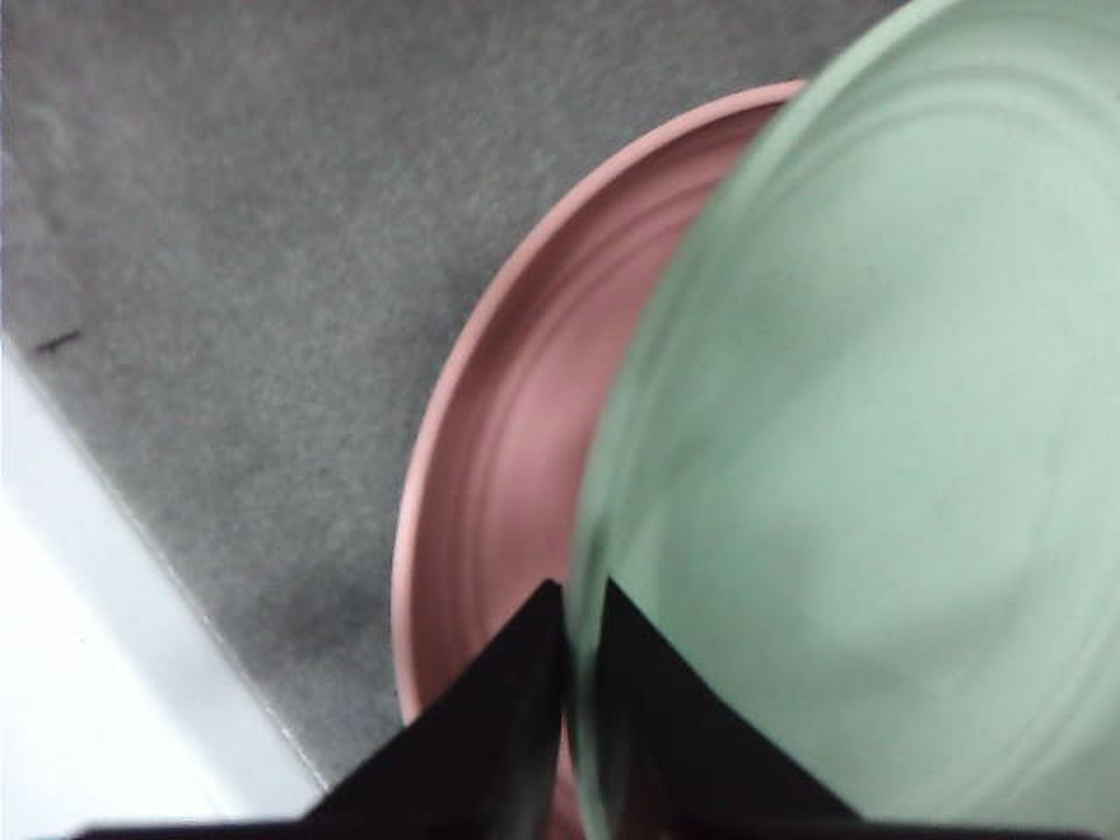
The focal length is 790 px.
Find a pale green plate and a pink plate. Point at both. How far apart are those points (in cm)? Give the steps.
Pale green plate: pixel (853, 480), depth ≈ 14.9 cm
Pink plate: pixel (496, 471), depth ≈ 16.8 cm
Difference in the image plane ≈ 6.9 cm
Depth difference = 16.8 - 14.9 = 1.9 cm
Distance = √(difference in the image plane² + depth difference²) = √(6.9² + 1.9²) = 7.2 cm
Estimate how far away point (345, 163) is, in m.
0.17
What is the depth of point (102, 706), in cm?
16.6
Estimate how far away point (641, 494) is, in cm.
12.1
